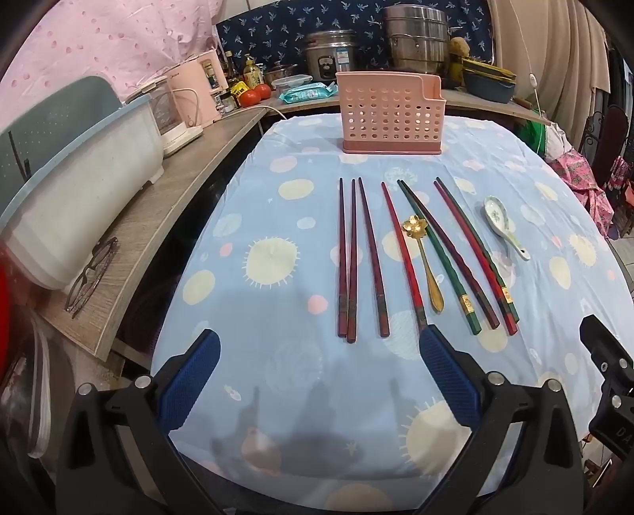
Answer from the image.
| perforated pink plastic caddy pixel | <390, 117> |
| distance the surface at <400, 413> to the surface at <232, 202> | 35.3 cm |
